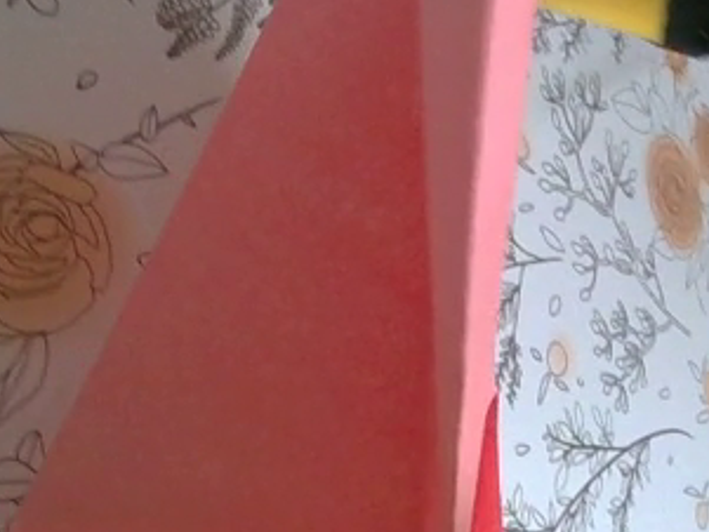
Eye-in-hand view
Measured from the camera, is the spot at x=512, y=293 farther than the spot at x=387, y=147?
Yep
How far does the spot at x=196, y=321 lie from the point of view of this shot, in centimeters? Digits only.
11.3
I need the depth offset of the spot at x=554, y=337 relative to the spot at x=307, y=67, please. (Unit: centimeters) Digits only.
11.6
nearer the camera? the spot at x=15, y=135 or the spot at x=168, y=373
spot at x=168, y=373
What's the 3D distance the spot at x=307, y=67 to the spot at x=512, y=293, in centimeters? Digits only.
11.9
